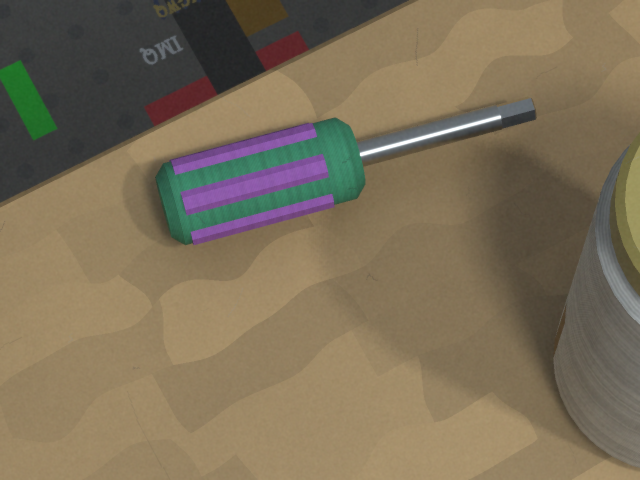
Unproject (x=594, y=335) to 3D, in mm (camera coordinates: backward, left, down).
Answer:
(-598, -66, 23)

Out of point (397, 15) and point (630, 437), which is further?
point (397, 15)

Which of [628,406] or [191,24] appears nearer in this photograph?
[628,406]

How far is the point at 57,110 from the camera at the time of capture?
5.333 feet

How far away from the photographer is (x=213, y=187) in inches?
26.12

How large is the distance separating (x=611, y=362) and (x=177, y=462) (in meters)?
0.13

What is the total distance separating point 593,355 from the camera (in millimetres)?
608

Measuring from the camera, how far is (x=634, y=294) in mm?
560

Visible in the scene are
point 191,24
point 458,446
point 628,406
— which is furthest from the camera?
point 191,24

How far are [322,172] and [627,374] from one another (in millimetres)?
113

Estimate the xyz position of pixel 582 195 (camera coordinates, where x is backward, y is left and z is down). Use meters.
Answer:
(-0.689, -0.072, -0.012)

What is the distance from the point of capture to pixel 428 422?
2.191 feet

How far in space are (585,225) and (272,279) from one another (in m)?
0.09

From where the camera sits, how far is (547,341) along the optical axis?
0.68 meters

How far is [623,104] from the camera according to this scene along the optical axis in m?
0.70

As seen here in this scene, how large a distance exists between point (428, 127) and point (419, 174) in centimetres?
1.8

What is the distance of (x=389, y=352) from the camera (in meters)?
0.67
